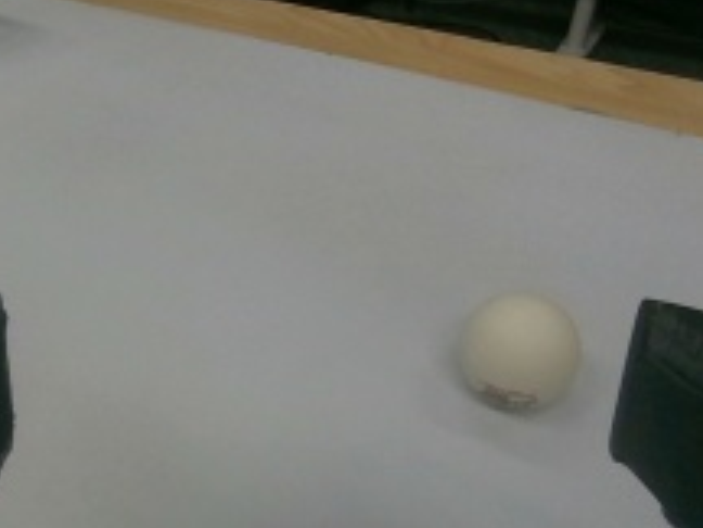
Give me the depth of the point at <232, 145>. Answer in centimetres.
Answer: The depth is 37.6 centimetres.
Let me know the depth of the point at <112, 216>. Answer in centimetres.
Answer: The depth is 33.0 centimetres.
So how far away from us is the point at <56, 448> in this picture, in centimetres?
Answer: Looks like 23.6 centimetres.
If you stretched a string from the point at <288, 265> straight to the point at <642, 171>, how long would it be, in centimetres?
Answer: Around 18.0 centimetres, point to point.
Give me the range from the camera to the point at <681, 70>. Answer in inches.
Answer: Somewhere near 66.1 inches.
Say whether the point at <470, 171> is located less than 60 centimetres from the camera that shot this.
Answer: Yes.
